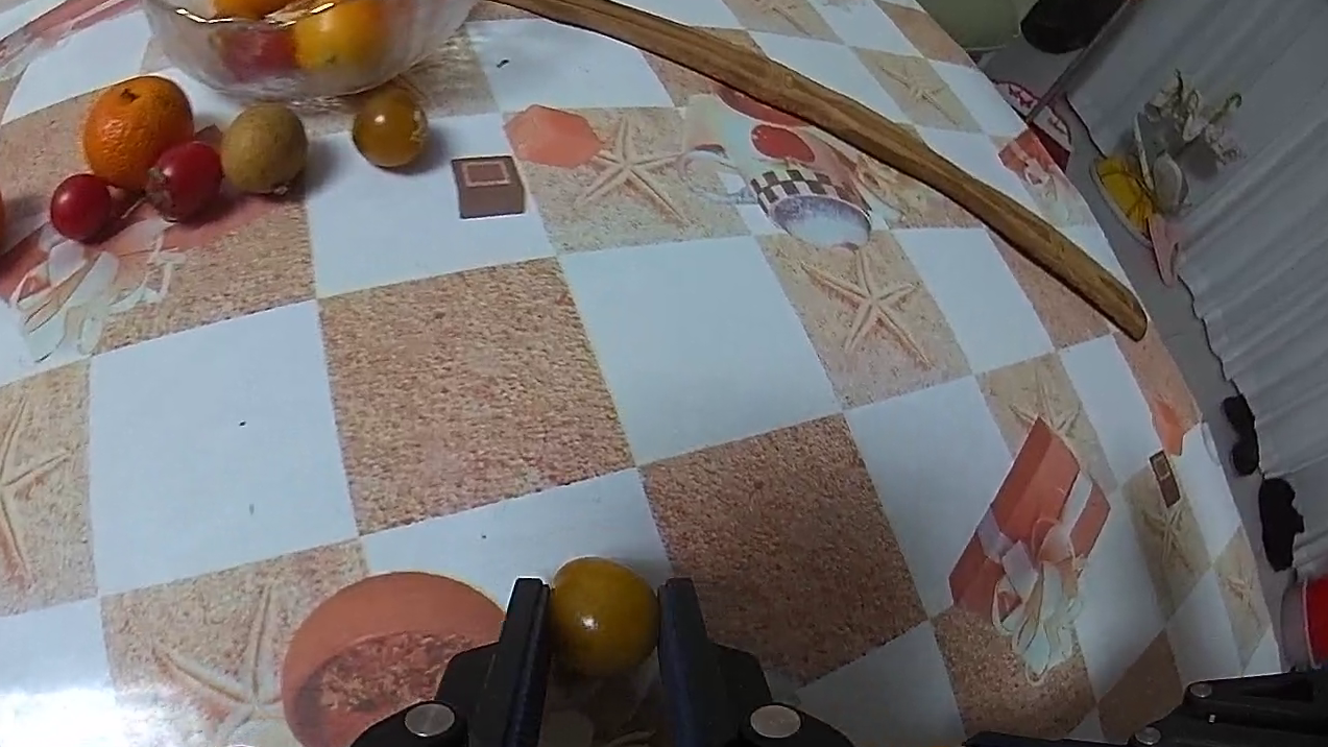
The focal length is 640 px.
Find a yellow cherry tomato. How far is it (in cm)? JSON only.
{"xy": [601, 616], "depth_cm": 11.5}
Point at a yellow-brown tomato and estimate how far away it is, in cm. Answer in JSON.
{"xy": [389, 127], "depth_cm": 15.8}
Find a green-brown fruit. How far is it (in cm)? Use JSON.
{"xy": [265, 147], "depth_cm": 14.3}
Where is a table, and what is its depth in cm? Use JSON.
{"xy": [443, 367], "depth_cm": 15.1}
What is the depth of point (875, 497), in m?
0.167
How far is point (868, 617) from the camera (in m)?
0.152
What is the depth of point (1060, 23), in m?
1.319
